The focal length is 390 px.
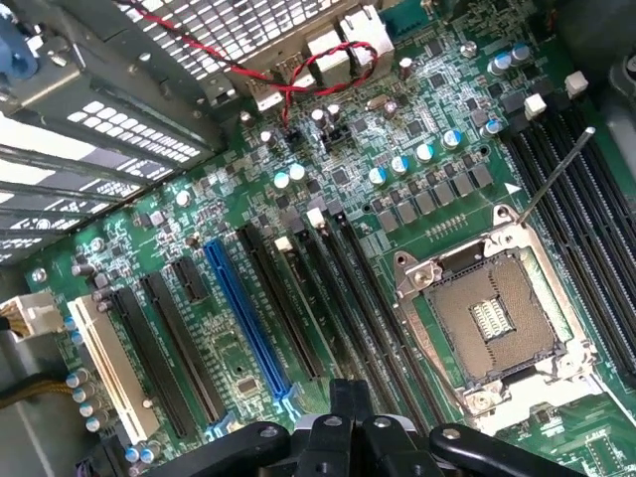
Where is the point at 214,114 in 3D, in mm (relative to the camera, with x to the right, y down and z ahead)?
(-54, -68, 206)

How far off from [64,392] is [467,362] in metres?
0.228

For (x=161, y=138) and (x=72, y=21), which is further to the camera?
(x=161, y=138)

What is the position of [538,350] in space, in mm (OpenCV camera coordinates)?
(114, 55, 199)

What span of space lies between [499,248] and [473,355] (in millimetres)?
57

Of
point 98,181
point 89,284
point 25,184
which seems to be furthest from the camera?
point 89,284

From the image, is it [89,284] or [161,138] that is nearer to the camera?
[161,138]

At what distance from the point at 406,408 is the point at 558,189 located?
136 millimetres

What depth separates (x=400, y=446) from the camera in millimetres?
87

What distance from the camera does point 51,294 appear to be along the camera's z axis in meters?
0.230

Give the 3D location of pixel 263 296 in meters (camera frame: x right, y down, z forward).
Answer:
(-0.029, 0.030, 0.216)

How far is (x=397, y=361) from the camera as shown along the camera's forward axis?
0.209 meters

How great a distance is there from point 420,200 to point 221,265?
109 millimetres

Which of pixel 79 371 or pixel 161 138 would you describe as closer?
pixel 161 138

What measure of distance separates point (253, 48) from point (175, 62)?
0.036 meters

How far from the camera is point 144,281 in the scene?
212 mm

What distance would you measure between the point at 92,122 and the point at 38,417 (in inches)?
6.75

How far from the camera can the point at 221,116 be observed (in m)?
0.210

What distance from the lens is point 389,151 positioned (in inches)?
8.12

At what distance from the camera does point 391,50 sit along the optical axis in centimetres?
17.6

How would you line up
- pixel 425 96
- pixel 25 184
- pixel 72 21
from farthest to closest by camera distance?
pixel 425 96 > pixel 25 184 > pixel 72 21

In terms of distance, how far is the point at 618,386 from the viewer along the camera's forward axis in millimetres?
197

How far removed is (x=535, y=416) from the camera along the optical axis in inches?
7.97
